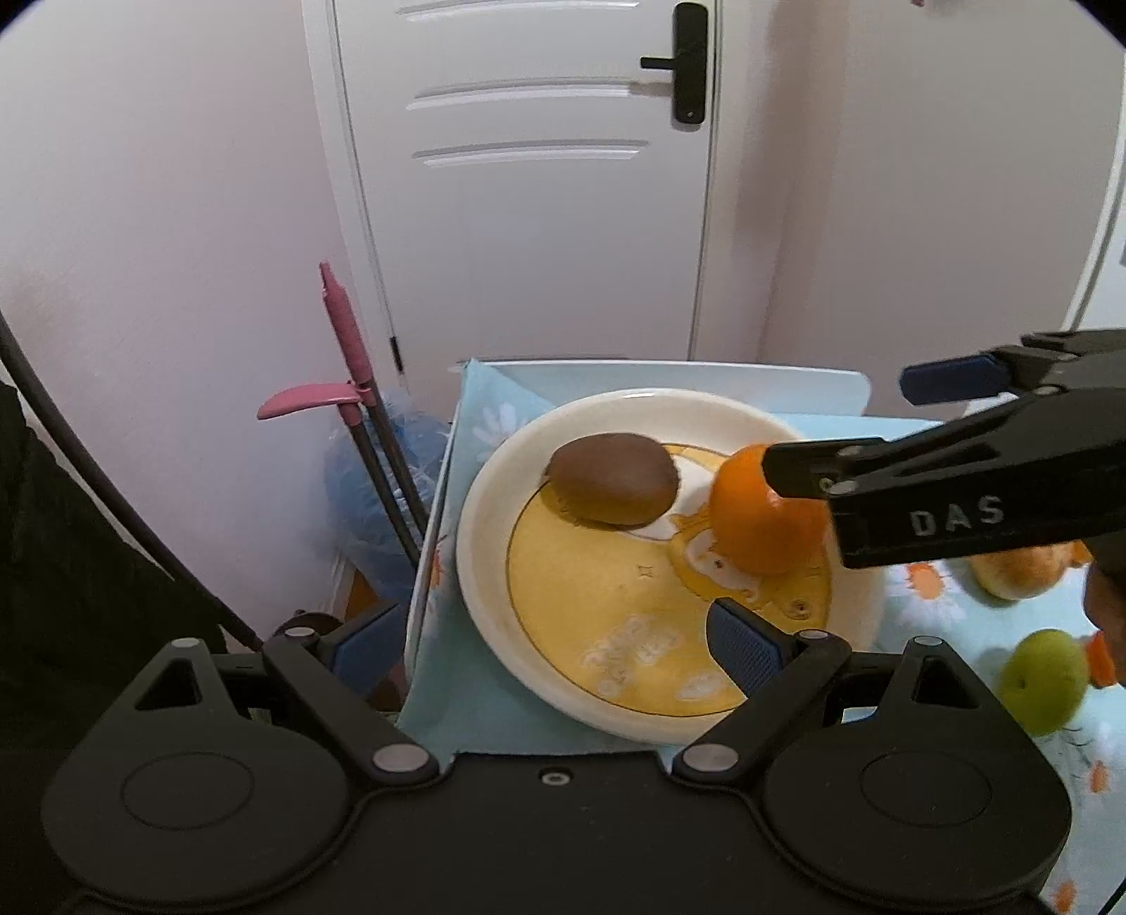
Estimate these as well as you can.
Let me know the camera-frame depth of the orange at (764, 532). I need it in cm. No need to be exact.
22 cm.
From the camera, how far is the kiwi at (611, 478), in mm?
250 mm.
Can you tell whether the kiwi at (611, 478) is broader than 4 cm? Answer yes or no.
Yes.
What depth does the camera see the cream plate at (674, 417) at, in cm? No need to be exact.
30 cm.
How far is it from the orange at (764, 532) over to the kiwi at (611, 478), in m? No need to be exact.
0.08 m.
